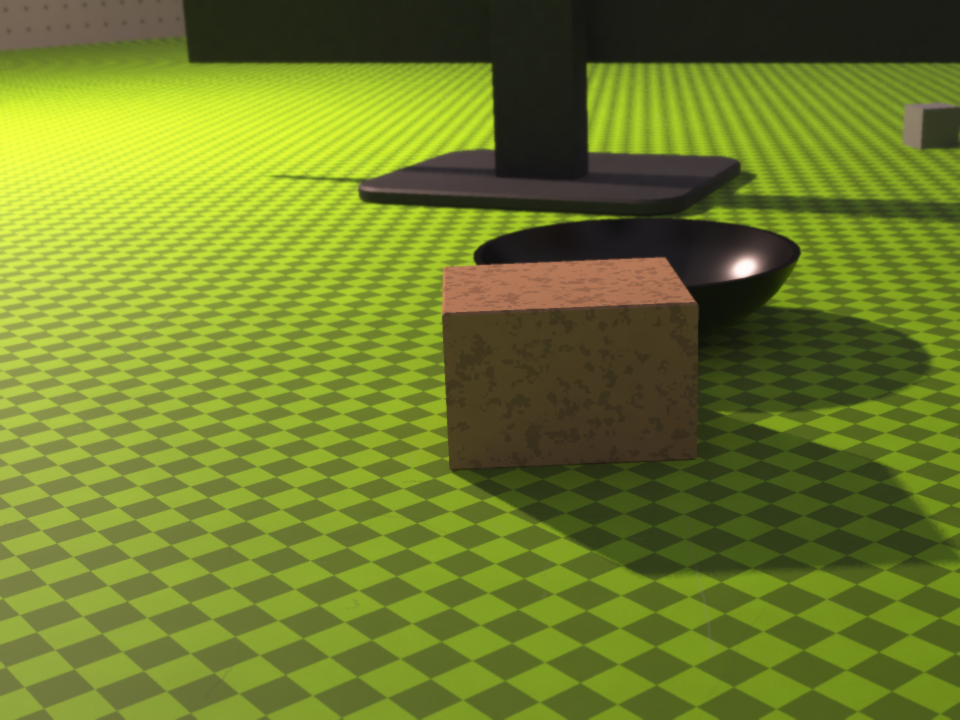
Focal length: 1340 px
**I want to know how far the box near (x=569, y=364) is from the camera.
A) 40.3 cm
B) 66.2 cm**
A

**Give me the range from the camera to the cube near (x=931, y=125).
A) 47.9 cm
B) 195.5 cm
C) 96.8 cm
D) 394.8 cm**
C

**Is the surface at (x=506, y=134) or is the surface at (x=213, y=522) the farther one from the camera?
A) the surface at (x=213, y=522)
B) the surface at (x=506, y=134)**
B

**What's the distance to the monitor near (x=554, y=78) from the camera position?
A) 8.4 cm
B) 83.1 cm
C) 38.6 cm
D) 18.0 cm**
B

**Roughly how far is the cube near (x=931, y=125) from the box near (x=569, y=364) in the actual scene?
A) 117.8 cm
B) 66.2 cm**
B

